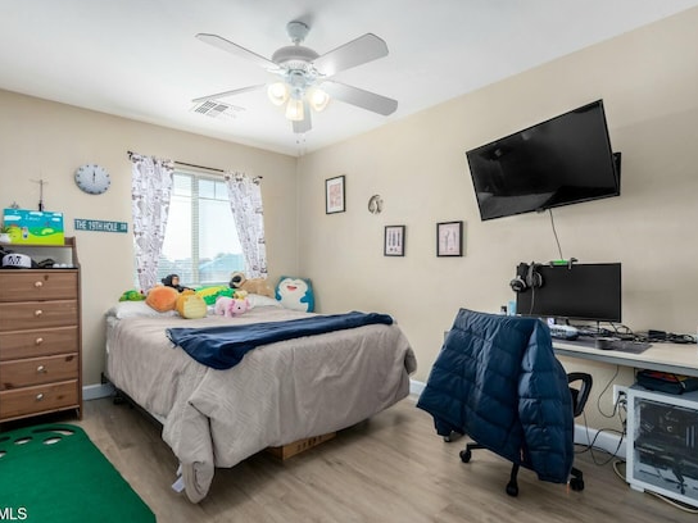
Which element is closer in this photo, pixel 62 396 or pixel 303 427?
pixel 303 427

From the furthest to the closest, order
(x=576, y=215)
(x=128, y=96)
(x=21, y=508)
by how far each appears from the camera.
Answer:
(x=128, y=96) → (x=576, y=215) → (x=21, y=508)

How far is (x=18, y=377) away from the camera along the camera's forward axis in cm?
268

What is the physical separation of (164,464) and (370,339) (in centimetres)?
147

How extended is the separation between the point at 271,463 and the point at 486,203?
7.62ft

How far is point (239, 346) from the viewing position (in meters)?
2.01

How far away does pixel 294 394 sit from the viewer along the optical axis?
7.37ft

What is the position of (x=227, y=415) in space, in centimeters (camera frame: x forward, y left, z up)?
(192, 60, -77)

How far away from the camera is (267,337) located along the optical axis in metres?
2.23

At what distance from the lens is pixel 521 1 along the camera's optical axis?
2.12m

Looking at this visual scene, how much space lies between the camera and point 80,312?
2926 millimetres

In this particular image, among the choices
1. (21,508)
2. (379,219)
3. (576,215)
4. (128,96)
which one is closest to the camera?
(21,508)

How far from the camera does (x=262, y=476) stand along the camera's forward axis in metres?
2.17

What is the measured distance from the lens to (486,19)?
7.46 feet

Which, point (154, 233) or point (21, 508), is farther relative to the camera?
point (154, 233)

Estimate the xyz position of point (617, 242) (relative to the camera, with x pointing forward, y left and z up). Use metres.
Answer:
(2.45, -1.69, 0.12)

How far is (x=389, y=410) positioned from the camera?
3.20 metres

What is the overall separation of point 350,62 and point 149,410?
2406mm

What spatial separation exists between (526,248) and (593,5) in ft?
4.89

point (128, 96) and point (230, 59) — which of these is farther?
point (128, 96)

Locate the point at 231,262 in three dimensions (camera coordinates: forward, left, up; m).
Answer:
(4.38, 1.33, -0.01)

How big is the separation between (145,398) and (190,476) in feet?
2.69

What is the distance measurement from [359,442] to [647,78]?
9.49 feet
